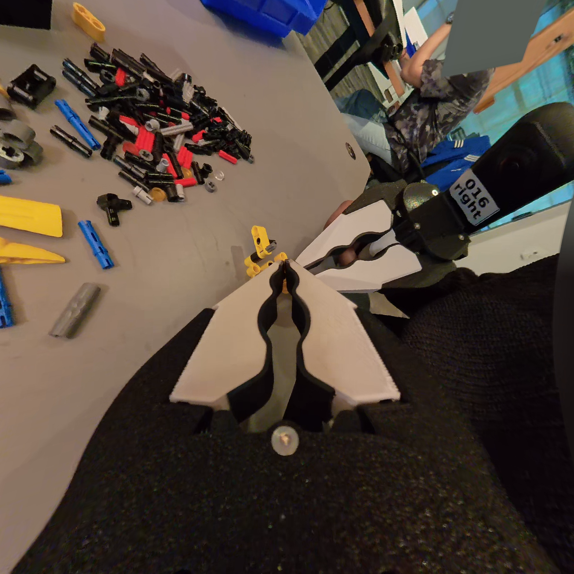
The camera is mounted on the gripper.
What distance separates the spot at 320,215 from the camera, in inches? Reply in plain English.
11.6 in from the camera.
what's the gap in depth from the spot at 456,253 to the spot at 349,17
(in inches) Reply in plain English.
The spot at 349,17 is 37.5 in farther back.
Using depth, how far is the spot at 546,73 from the spot at 349,17, in inches? Reply in plain English.
Roughly 195.7 in.
Along the viewing direction, how far away is the spot at 288,248, in inches? Reply in plain English.
Its depth is about 8.9 in.
Compare the spot at 546,73 with the spot at 434,21: which one is closer to the camera? Reply in plain English.
The spot at 546,73 is in front.
How long would a straight line from the spot at 299,43 to the spot at 456,253 be, in inches? Reply in plain English.
The distance is about 18.8 in.
Work out how far the spot at 299,43 is from the camera's viewpoint. (in inches) Reply in plain English.
I'd say 16.7 in.
